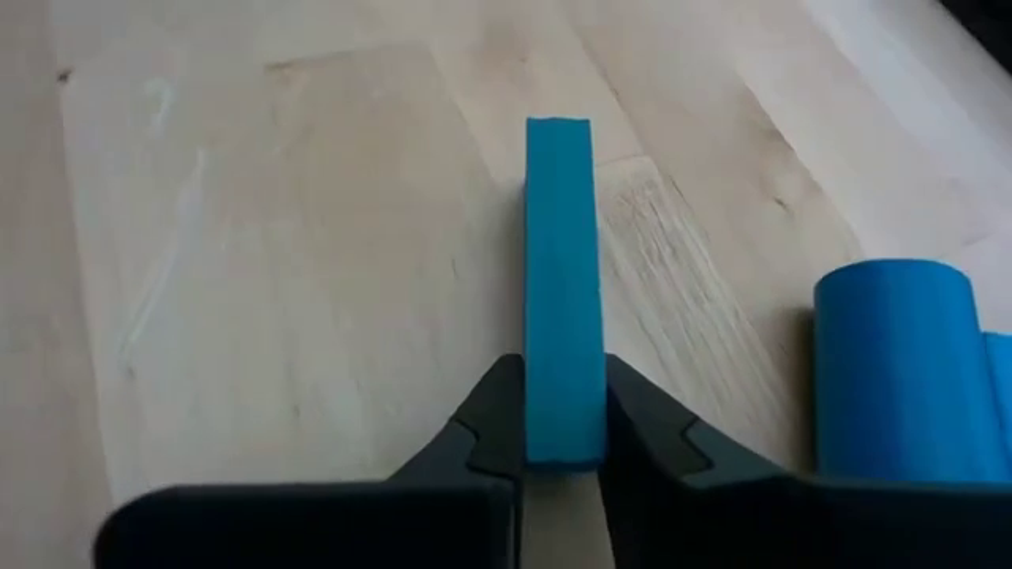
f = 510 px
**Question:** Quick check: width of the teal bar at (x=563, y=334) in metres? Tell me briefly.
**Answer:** roughly 0.014 metres

